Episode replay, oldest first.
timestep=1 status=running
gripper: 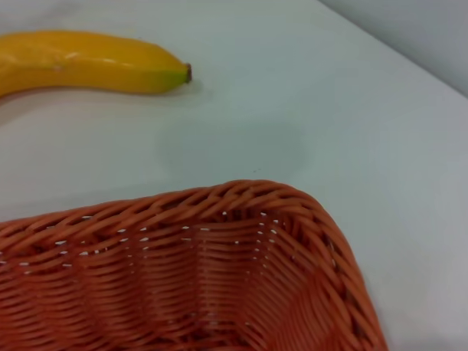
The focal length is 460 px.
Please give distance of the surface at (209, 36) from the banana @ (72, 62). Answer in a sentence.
The vector from the surface at (209, 36) to the banana @ (72, 62) has a length of 0.112 m.
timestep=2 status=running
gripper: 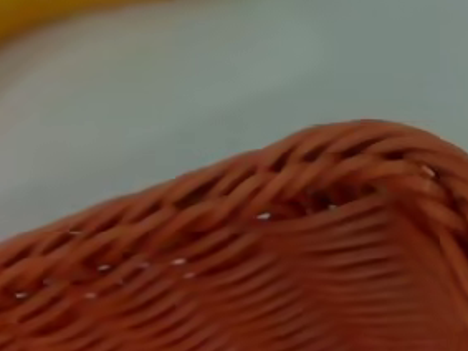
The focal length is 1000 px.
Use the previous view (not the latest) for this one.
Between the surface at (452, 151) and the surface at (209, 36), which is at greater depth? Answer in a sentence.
Ranking the surface at (452, 151) and the surface at (209, 36) by depth, the farther comes out as the surface at (209, 36).
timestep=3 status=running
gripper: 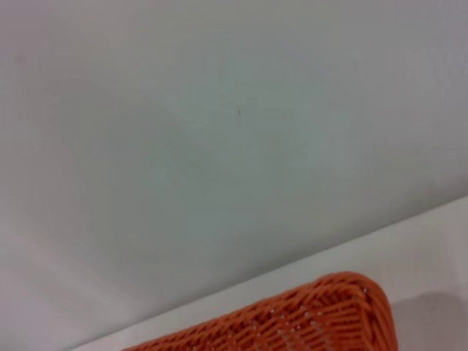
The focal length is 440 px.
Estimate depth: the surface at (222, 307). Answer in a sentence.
In camera coordinates, the surface at (222, 307) has a depth of 0.473 m.
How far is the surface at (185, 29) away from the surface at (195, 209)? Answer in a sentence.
The real-world distance between the surface at (185, 29) and the surface at (195, 209) is approximately 0.179 m.
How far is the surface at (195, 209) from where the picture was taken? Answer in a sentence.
Looking through the camera, the surface at (195, 209) is about 0.421 m away.
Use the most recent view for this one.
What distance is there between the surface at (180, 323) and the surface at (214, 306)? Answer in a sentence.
Measured point to point, the surface at (180, 323) and the surface at (214, 306) are 0.059 m apart.
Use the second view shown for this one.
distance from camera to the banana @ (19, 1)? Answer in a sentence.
In camera coordinates, the banana @ (19, 1) has a depth of 0.354 m.
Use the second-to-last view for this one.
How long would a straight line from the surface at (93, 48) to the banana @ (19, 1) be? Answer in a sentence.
Going straight from the surface at (93, 48) to the banana @ (19, 1) covers 0.036 m.
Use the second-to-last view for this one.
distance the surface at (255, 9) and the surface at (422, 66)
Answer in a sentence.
distance from the surface at (255, 9) to the surface at (422, 66) is roughly 0.068 m
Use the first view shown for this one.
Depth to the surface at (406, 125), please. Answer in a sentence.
Relative to the camera, the surface at (406, 125) sits at a depth of 0.309 m.
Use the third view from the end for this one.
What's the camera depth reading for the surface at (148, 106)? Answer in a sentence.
The estimated depth of the surface at (148, 106) from the camera is 0.316 m.
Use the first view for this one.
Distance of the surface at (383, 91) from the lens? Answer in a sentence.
The range from the camera to the surface at (383, 91) is 0.326 m.
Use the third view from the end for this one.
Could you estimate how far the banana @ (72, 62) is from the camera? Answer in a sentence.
From where the picture was taken, the banana @ (72, 62) is about 0.283 m away.
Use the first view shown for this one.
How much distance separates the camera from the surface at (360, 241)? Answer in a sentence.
Relative to the camera, the surface at (360, 241) sits at a depth of 0.263 m.
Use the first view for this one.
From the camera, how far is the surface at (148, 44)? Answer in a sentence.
From the lens, the surface at (148, 44) is about 0.294 m away.
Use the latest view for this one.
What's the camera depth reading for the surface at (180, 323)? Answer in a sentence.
Looking through the camera, the surface at (180, 323) is about 0.517 m away.
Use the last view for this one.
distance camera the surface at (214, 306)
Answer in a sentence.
The image puts the surface at (214, 306) at a depth of 0.486 m.
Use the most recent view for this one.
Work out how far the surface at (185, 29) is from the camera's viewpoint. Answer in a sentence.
The camera is separated from the surface at (185, 29) by 0.296 m.
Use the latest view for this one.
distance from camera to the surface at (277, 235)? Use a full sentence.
The distance between the camera and the surface at (277, 235) comes out to 0.427 m.
